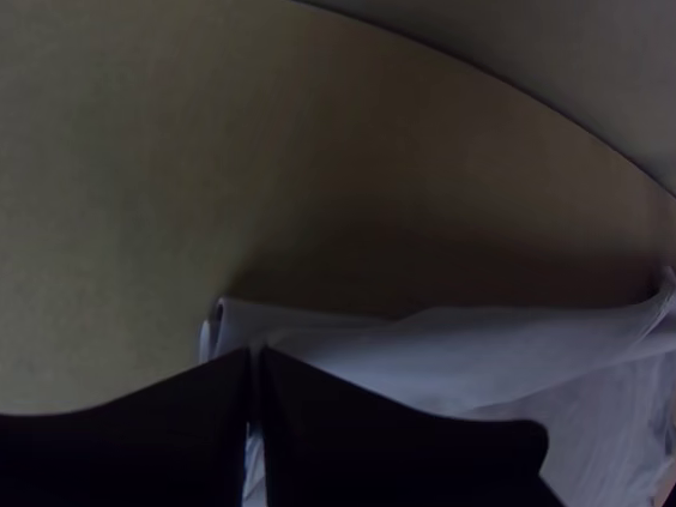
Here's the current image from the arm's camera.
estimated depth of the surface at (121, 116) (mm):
157
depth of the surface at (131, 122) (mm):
159
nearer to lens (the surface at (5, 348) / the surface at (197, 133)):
surface at (5, 348)
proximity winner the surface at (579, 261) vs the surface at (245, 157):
surface at (245, 157)
